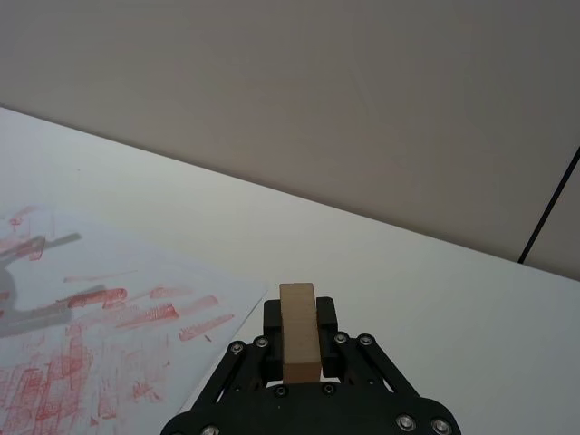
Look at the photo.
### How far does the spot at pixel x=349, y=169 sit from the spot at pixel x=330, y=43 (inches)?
5.1 in

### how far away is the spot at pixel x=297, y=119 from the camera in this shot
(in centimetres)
39.4 cm

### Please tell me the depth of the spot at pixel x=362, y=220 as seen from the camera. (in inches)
15.2 in

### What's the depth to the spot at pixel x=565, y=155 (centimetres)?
31.6 cm

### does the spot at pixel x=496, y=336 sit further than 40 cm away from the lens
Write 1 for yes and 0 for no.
0

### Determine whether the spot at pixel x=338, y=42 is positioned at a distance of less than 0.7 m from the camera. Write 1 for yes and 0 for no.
1

